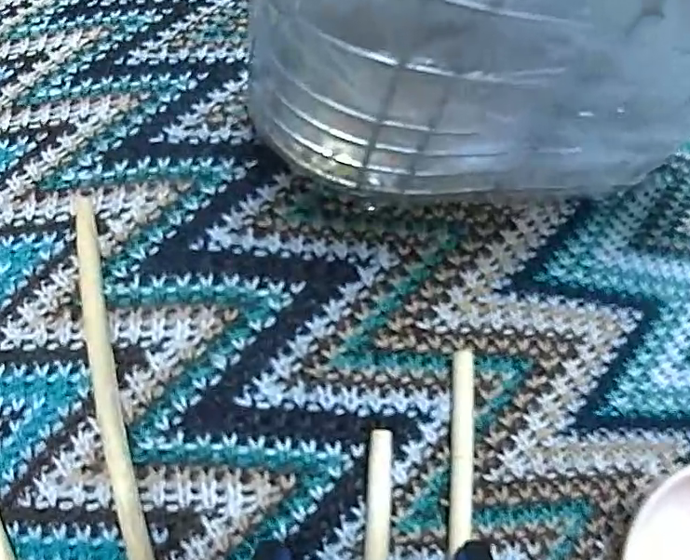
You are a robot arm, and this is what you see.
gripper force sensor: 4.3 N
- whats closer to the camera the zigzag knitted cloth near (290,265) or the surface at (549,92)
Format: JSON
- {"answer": "surface at (549,92)"}
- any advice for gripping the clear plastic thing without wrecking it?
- squeeze it gently, since thin clear plastic like that can dent easily.
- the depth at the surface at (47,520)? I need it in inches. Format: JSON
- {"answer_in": 4.3}
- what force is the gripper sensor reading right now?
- 4.3 N
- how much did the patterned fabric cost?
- can't tell from a photo
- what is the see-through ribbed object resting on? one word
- fabric
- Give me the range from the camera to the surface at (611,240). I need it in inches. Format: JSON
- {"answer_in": 6.8}
